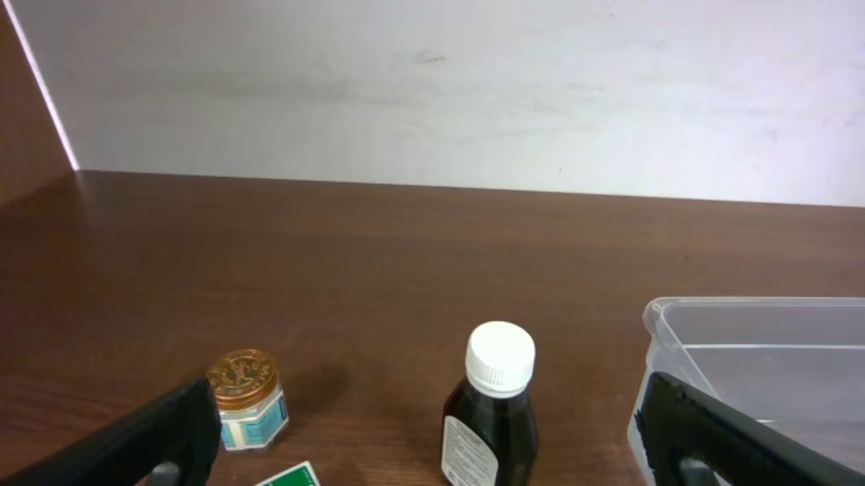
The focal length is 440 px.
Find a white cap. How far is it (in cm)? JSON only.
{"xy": [500, 357], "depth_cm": 18.5}
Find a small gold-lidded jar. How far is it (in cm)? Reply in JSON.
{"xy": [249, 400], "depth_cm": 24.1}
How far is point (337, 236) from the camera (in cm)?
49.7
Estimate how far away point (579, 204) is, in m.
0.595
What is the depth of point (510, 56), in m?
0.546
